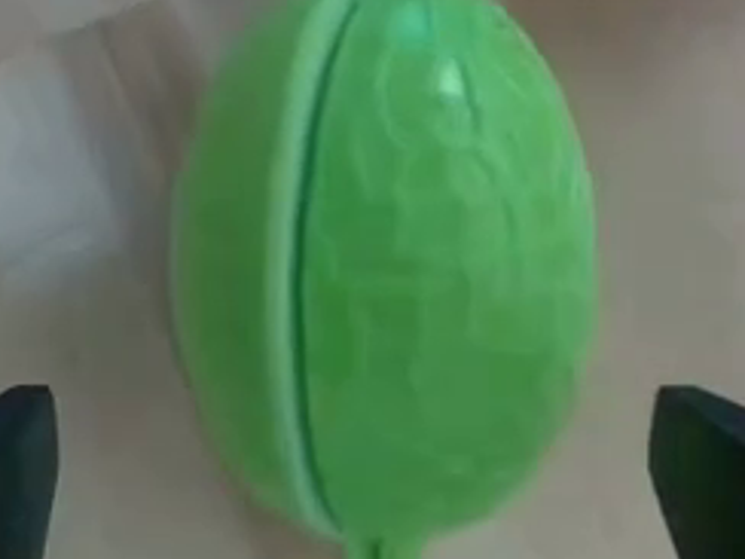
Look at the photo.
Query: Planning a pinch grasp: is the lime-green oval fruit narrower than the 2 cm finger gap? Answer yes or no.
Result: No.
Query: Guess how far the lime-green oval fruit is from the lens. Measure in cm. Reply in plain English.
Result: The depth is 10.2 cm.
